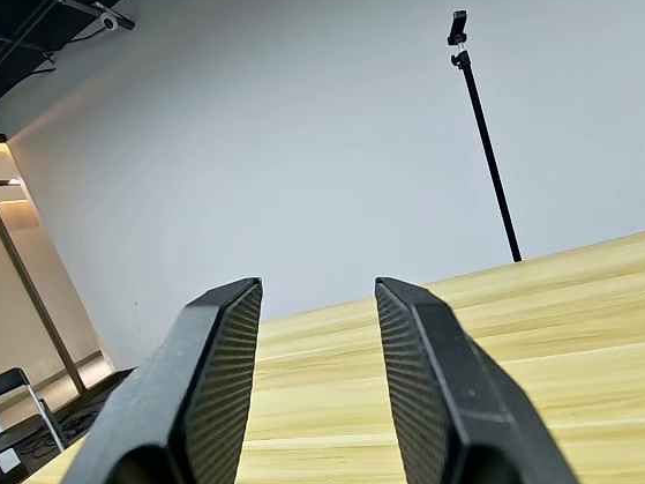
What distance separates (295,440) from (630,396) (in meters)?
0.38

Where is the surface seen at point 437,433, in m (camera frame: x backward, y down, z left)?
(-0.058, 0.033, -0.020)

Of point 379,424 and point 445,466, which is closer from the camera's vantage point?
point 445,466

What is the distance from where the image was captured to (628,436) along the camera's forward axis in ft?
0.96

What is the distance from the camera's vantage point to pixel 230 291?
0.267 feet

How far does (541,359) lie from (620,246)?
420 mm

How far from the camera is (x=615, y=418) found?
315 mm

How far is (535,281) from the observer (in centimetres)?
67.1

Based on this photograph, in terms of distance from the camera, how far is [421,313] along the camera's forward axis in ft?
0.23

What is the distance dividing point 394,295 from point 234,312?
0.04 m

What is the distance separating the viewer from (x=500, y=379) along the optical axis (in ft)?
0.20

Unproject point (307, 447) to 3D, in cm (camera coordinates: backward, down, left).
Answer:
(-43.7, 26.5, 1.9)

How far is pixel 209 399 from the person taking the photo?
64 millimetres

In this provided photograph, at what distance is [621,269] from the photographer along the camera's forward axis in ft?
1.95

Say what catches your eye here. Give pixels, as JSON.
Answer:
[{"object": "wall", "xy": [304, 106]}]

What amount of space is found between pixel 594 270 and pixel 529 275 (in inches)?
4.39

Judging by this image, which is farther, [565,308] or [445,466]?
[565,308]

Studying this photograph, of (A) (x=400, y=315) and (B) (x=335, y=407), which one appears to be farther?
(B) (x=335, y=407)
